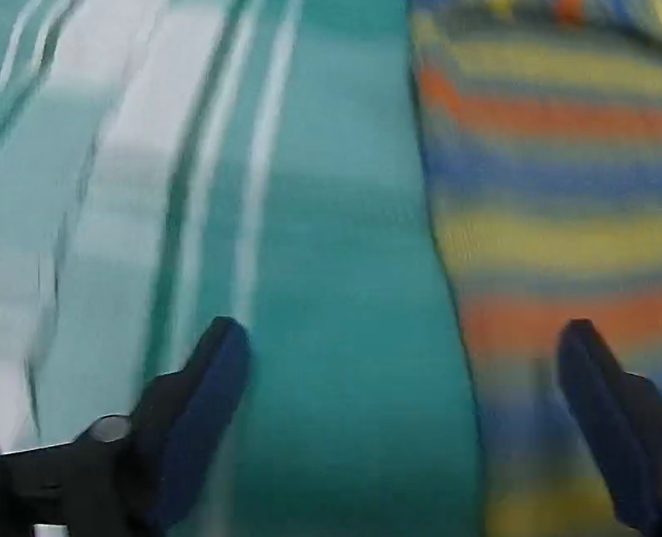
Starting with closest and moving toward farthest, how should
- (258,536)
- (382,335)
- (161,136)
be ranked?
(258,536), (382,335), (161,136)

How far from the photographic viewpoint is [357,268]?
0.173m

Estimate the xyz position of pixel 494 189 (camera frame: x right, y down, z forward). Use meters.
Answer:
(0.061, -0.029, 0.183)

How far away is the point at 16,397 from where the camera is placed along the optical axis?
15.3 cm

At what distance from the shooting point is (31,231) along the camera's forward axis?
0.579 feet

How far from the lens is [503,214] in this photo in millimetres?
178

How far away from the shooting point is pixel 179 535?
0.139m

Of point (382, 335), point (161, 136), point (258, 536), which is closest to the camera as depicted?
point (258, 536)

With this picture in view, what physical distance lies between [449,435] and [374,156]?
10.5cm

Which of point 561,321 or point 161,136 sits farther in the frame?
point 161,136

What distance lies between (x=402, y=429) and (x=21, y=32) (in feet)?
0.861

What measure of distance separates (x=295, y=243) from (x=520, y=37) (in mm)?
146

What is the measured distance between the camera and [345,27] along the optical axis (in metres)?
0.214

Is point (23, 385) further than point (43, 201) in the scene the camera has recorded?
No

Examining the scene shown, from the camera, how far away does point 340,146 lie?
191 mm

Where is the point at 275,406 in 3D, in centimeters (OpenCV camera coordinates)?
(-1.8, 4.4, 15.6)

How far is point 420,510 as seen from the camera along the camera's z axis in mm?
144

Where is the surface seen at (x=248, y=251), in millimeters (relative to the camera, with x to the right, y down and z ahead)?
(-28, -5, 174)

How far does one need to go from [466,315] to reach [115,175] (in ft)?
0.458

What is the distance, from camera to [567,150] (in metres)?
0.190

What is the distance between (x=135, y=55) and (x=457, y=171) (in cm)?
15.3

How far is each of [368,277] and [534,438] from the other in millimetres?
77

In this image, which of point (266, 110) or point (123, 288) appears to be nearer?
point (123, 288)
